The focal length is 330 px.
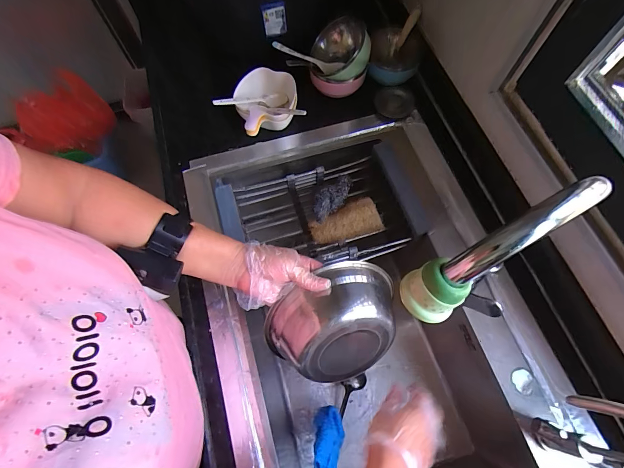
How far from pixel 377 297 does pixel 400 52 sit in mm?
595

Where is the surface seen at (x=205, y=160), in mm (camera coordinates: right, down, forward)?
(-221, -152, 672)

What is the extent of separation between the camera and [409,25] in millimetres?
676

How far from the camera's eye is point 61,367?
0.21m

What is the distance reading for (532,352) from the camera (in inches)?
20.60

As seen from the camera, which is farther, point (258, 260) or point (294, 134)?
point (294, 134)

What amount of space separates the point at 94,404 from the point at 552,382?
602 mm

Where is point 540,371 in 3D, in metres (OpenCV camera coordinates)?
(0.355, 0.214, 0.507)

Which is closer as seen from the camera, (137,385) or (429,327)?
(137,385)

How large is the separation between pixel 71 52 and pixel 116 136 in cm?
37.1

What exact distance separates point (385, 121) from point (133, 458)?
0.68m

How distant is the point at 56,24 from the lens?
4.456 feet

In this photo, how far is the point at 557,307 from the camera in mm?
543

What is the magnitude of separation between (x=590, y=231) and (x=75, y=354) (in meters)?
0.60

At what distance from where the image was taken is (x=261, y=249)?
41.9 centimetres

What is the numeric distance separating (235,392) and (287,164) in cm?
43.3

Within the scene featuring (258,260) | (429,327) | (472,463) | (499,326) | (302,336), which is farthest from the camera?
(429,327)

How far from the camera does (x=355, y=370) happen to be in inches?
18.72

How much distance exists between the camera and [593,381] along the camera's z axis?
1.633 feet

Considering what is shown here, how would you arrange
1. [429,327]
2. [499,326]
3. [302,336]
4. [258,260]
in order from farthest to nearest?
[429,327] → [499,326] → [302,336] → [258,260]

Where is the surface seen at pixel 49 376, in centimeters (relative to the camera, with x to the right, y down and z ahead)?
(-16.7, 9.0, 20.6)

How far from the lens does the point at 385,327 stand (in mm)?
447

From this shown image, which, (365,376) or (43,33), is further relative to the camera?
(43,33)
